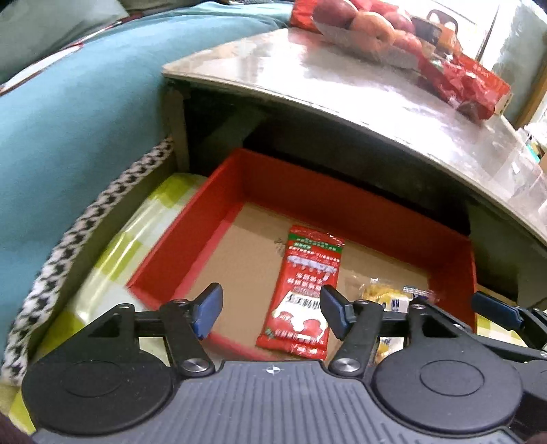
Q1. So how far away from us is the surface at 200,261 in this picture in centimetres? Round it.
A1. 25 centimeters

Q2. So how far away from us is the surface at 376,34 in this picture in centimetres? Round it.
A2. 30 centimeters

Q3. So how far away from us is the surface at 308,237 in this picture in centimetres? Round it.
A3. 28 centimeters

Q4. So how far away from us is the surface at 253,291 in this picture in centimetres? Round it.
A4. 24 centimeters

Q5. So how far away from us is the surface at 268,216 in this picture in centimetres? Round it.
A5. 30 centimeters

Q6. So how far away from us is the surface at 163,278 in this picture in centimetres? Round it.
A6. 20 centimeters

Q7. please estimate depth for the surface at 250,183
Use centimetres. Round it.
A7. 29 centimeters

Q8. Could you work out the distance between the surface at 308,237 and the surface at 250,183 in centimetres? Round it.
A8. 9 centimeters

